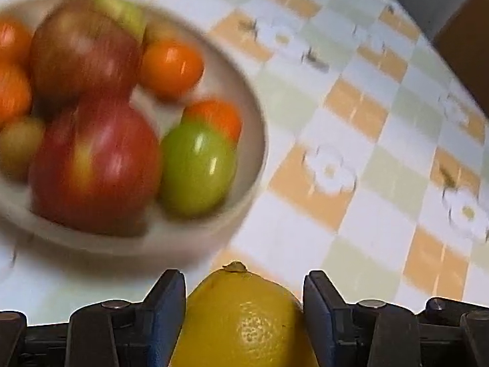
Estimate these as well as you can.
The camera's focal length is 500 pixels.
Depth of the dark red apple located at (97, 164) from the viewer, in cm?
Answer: 21 cm.
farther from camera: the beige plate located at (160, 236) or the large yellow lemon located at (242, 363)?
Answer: The beige plate.
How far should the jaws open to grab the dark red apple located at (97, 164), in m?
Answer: 0.06 m.
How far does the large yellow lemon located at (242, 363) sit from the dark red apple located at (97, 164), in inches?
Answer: 4 in.
